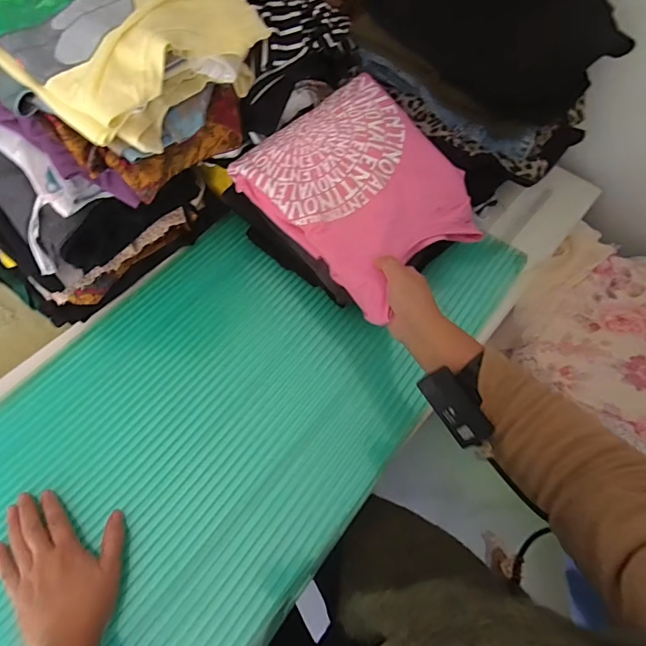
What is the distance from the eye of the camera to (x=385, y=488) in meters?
1.154

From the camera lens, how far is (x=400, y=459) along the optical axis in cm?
114.3

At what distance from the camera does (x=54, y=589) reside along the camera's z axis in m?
0.433

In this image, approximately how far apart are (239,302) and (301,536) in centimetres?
29.6

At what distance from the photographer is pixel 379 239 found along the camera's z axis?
1.894 feet

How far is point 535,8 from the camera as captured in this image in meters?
0.620

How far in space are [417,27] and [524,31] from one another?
190 millimetres

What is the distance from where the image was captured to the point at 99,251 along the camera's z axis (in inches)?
21.78

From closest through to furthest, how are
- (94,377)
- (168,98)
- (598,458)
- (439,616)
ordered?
(439,616), (598,458), (168,98), (94,377)

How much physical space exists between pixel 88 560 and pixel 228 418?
20.0 centimetres

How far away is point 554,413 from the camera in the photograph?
16.41 inches

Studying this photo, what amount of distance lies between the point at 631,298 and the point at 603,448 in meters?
0.401

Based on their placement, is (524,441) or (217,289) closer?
(524,441)

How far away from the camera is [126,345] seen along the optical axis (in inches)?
23.65

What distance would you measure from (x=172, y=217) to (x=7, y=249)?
222 mm

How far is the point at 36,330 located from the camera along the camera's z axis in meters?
0.644

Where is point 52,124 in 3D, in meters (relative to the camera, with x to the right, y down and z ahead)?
(-0.277, -0.203, 0.416)

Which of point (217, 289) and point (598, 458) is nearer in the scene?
point (598, 458)

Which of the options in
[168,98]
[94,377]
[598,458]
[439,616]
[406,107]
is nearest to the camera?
[439,616]

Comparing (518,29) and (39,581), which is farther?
(518,29)

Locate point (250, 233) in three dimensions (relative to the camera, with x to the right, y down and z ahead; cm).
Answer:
(-11.3, -14.0, 67.6)

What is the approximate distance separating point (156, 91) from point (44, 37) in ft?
0.426

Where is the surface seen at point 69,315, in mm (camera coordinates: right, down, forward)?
(-353, -12, 593)
